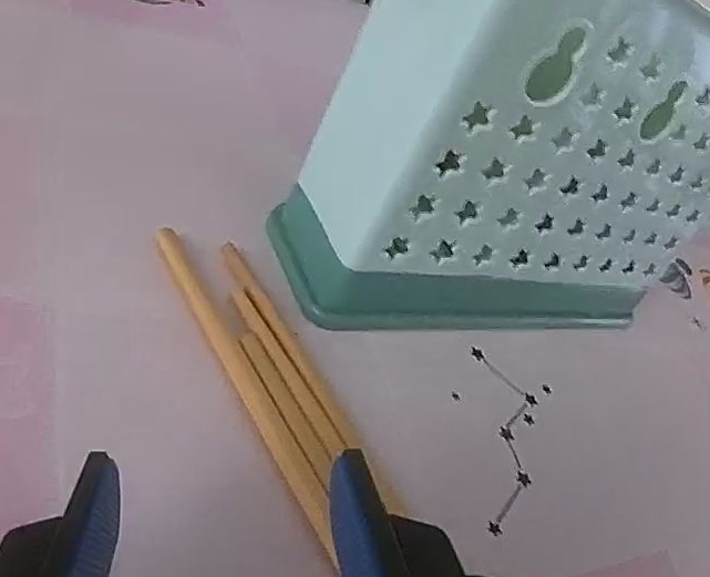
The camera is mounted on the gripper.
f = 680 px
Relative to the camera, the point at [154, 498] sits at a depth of 6 inches.
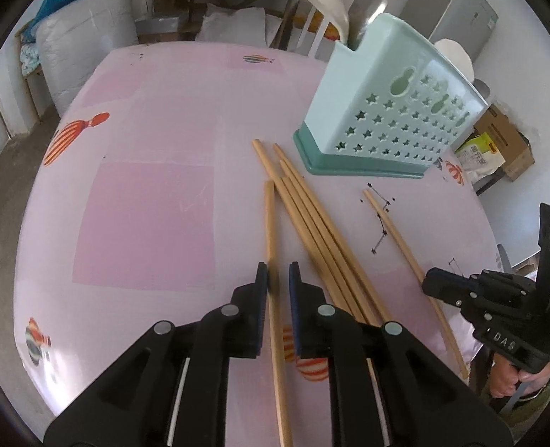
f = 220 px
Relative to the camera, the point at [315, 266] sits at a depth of 6 inches.
